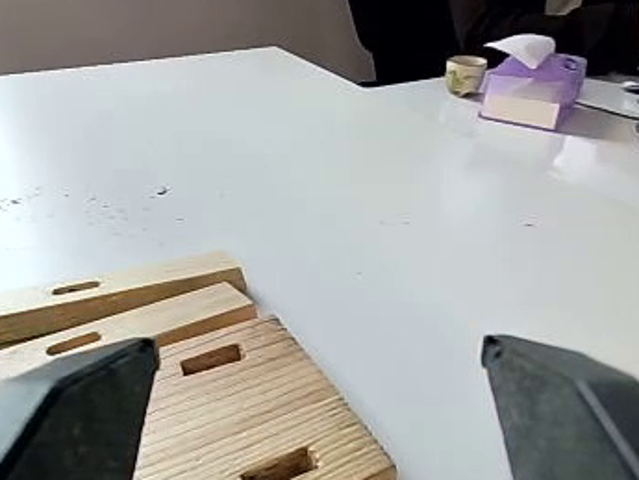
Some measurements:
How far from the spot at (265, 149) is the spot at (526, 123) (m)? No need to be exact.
0.33m.

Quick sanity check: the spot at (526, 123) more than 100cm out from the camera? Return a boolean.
False

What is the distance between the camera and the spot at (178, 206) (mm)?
519mm.

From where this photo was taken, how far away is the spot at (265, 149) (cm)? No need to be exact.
64cm.

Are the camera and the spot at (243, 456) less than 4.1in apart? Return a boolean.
False

